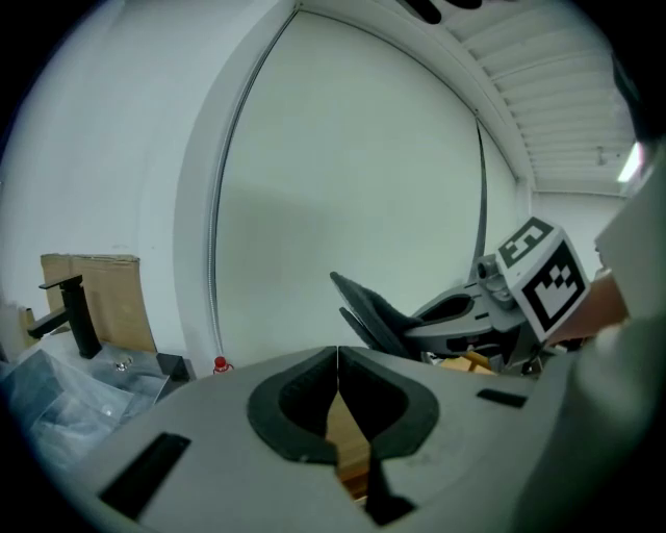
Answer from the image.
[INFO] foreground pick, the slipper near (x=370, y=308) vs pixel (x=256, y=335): slipper near (x=370, y=308)
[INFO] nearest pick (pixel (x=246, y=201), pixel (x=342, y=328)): pixel (x=246, y=201)
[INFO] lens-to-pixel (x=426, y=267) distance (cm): 79.2
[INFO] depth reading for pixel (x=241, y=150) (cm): 38.0
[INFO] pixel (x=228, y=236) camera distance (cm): 40.7
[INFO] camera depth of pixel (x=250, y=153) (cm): 39.3
